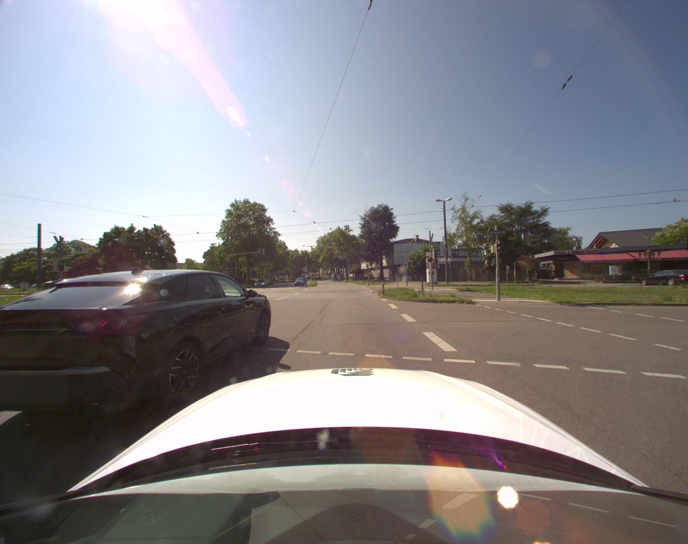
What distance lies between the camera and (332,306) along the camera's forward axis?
40.0 feet

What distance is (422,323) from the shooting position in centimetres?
773

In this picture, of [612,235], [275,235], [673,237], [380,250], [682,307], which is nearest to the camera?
[682,307]

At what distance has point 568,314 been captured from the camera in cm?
892

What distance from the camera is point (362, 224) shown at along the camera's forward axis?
208 ft

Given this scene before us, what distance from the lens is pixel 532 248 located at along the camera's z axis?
63309mm

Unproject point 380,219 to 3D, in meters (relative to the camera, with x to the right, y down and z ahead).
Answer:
(7.29, -11.58, 59.71)

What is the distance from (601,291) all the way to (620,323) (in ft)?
43.4

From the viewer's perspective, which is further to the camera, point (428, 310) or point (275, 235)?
point (275, 235)

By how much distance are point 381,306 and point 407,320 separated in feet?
11.9

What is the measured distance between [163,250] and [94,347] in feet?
195

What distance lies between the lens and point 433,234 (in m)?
22.5

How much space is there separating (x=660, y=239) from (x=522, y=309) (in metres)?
38.0

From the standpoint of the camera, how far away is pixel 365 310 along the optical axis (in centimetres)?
1085

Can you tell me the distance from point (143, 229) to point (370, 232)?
149ft

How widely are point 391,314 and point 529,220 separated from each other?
228 feet

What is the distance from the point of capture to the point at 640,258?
95.3 ft

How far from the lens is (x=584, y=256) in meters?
32.1

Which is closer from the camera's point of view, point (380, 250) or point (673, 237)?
point (673, 237)

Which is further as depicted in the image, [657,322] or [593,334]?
[657,322]

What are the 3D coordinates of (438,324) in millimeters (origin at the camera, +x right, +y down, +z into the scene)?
(2568, 1534, 7379)

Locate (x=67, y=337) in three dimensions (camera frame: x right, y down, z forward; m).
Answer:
(-2.37, 0.55, 2.16)

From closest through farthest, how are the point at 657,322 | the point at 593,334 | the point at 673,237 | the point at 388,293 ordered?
the point at 593,334, the point at 657,322, the point at 388,293, the point at 673,237
